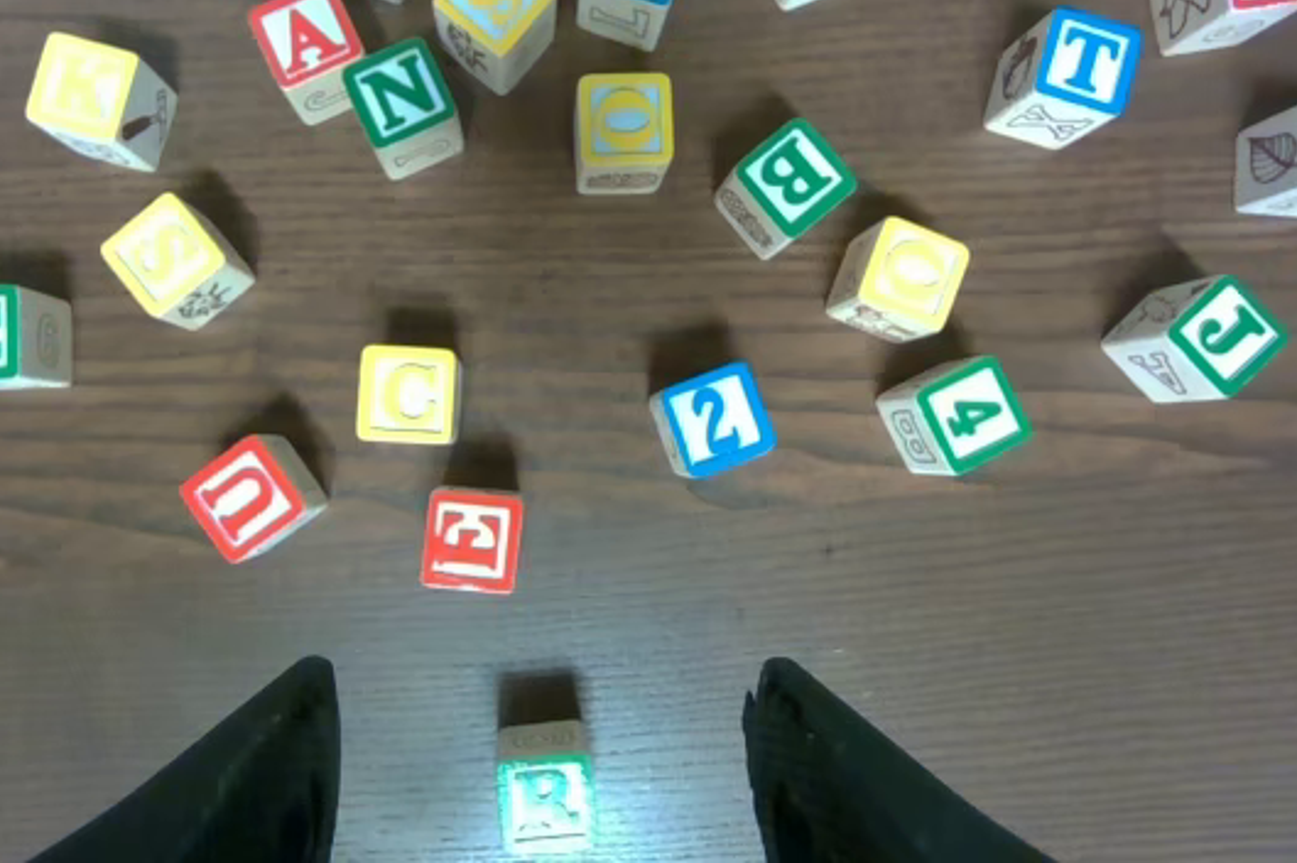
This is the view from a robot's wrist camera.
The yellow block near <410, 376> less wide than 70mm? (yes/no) Yes.
